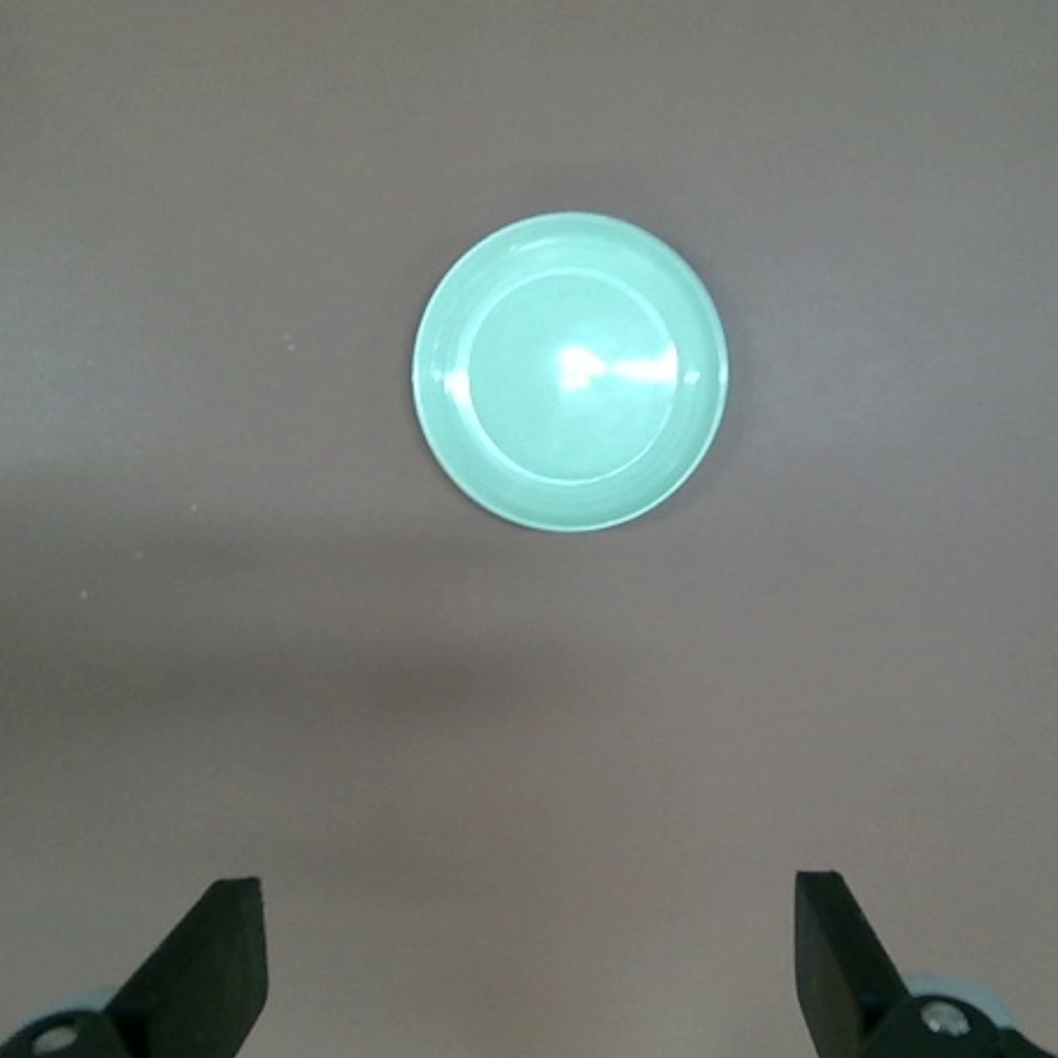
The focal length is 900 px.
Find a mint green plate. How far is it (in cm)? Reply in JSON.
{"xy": [570, 354], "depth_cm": 58.5}
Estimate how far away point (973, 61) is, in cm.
56.2
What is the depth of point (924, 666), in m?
0.615
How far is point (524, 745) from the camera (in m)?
0.627
